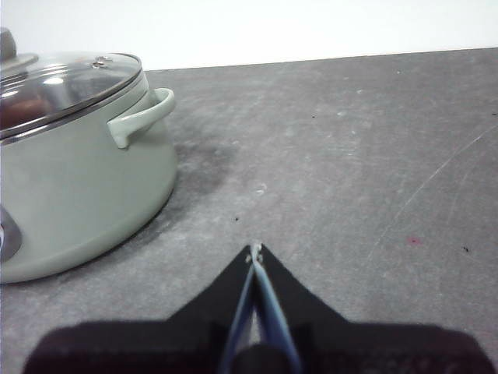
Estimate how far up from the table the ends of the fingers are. 0.120 m
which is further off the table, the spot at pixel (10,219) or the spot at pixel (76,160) the spot at pixel (76,160)
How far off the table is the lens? 0.216 m
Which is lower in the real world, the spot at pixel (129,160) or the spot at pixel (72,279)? the spot at pixel (72,279)
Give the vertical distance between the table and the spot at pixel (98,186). 0.079 m
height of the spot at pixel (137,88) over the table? 0.128 m
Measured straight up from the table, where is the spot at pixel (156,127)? 0.093 m
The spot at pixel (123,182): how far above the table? 0.070 m
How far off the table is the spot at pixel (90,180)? 0.086 m
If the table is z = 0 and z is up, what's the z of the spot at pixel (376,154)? 0.000 m
